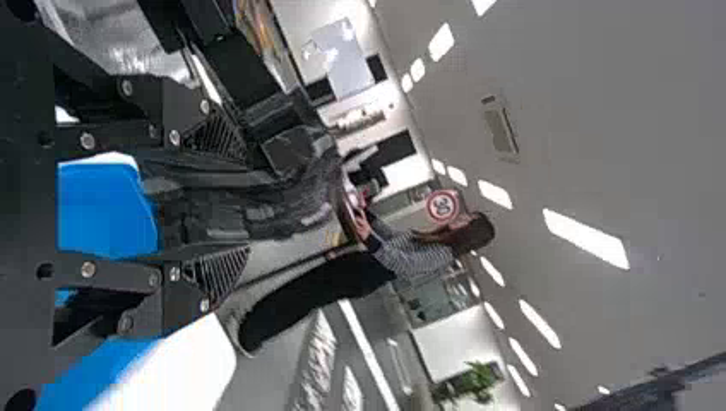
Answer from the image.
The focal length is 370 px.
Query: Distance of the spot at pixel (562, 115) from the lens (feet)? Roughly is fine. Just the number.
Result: 10
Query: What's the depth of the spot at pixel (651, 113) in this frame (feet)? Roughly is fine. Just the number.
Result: 7
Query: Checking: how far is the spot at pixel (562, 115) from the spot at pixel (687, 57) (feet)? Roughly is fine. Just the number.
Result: 4
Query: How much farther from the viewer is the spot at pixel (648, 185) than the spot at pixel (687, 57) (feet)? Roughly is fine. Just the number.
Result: 2
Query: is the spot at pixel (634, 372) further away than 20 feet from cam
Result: No
